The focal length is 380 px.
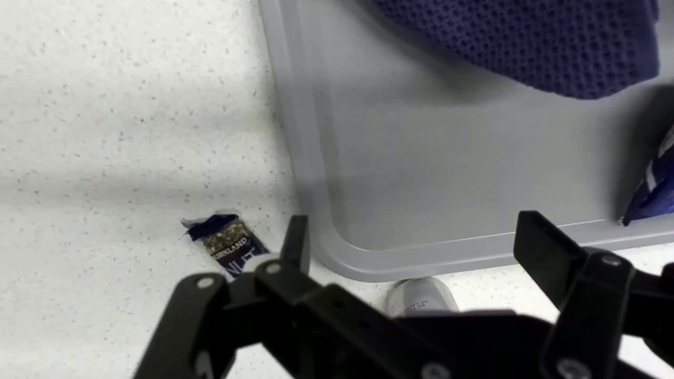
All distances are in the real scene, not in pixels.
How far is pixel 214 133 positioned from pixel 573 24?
0.694 ft

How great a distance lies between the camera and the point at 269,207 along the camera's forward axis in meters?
0.29

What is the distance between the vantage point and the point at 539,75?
0.603ft

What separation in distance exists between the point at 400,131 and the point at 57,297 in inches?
12.01

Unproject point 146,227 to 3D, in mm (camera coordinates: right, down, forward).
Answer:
(-146, 32, 290)

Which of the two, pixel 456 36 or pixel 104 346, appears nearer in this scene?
pixel 456 36

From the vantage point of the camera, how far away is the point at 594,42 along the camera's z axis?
164 millimetres

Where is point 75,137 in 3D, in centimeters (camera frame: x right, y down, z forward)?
(-17.6, -3.1, 25.5)

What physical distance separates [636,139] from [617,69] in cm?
15.3

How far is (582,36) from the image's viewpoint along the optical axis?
16.7cm

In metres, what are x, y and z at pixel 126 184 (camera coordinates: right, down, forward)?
(-0.152, 0.000, 0.272)

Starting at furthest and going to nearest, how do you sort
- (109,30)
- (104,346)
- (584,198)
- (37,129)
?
(104,346)
(584,198)
(37,129)
(109,30)

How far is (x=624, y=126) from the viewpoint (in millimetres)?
275

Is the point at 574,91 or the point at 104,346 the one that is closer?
the point at 574,91

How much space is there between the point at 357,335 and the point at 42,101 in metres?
0.27

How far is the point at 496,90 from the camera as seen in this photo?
257mm

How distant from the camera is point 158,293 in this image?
0.32 metres

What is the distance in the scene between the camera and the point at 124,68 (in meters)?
0.24

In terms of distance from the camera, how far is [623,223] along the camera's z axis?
1.006 ft

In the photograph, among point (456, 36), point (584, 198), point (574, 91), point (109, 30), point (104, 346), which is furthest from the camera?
point (104, 346)

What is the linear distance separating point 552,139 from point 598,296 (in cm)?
21.4

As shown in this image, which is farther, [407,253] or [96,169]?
[407,253]

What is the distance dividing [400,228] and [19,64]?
274 millimetres
